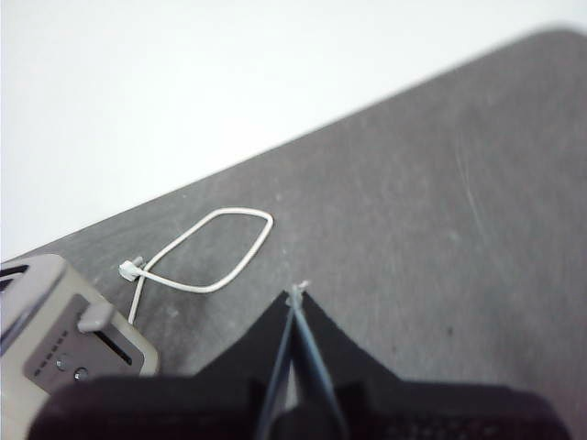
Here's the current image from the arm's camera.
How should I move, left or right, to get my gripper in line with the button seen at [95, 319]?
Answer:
My answer: left.
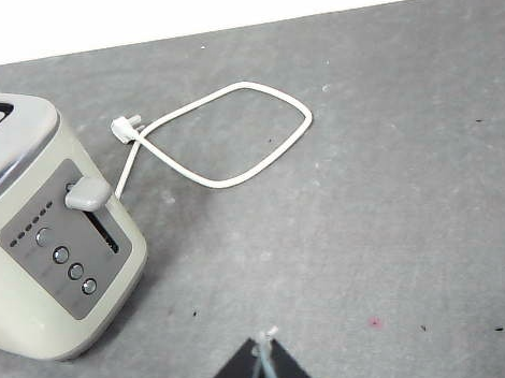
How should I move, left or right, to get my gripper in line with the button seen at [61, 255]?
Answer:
My answer: left.
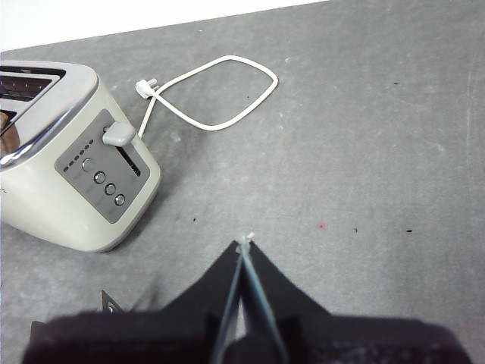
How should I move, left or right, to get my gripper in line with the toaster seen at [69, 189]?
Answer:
My answer: left.
